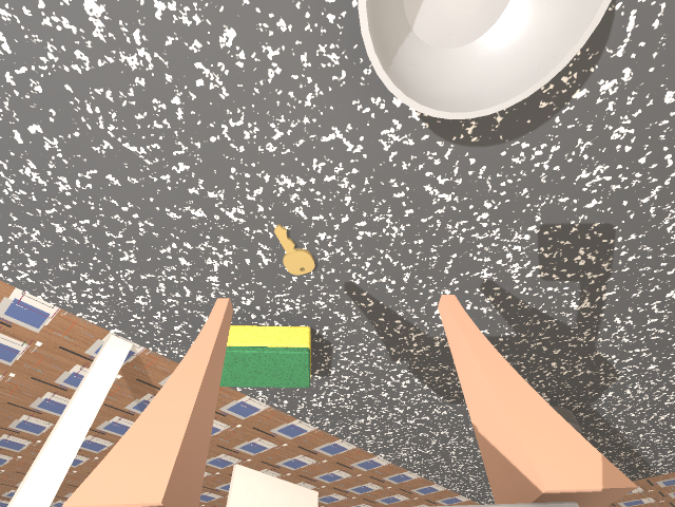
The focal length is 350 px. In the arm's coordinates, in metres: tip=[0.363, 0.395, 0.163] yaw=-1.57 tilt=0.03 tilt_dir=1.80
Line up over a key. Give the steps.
Key: at (294, 255)
Spot straight below the gripper: (333, 204)
Gap right in the image ≈ -0.028 m
Gap up in the image ≈ -0.041 m
Image right, in the arm's axes = (cos(yaw), sin(yaw)) = (cos(-1.57), sin(-1.57)) = (0.001, -1.000)
Image up, in the arm's axes = (-sin(yaw), cos(yaw)) = (1.000, 0.001)
Move = gap right × image right + gap up × image up = -0.028 × (0.001, -1.000) + (-0.041) × (1.000, 0.001) = (-0.041, 0.028) m
Goal = tip + move = (0.363, 0.395) + (-0.041, 0.028) = (0.322, 0.423) m
Length of the move = √((-0.041)² + 0.028²) = 0.050 m
Lined up already (within 0.02 m)? 0.050 ≥ 0.02, so no
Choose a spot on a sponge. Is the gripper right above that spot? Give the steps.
Sponge: at (267, 357)
Spot straight below the gripper: (333, 204)
Gap right in the image ≈ -0.053 m
Gap up in the image ≈ -0.132 m
Image right, in the arm's axes = (cos(yaw), sin(yaw)) = (cos(-1.57), sin(-1.57)) = (0.001, -1.000)
Image up, in the arm's axes = (-sin(yaw), cos(yaw)) = (1.000, 0.001)
Move = gap right × image right + gap up × image up = -0.053 × (0.001, -1.000) + (-0.132) × (1.000, 0.001) = (-0.132, 0.053) m
Goal = tip + move = (0.363, 0.395) + (-0.132, 0.053) = (0.231, 0.448) m
Length of the move = √((-0.132)² + 0.053²) = 0.142 m
Lined up (within 0.02 m)? 0.142 ≥ 0.02, so no
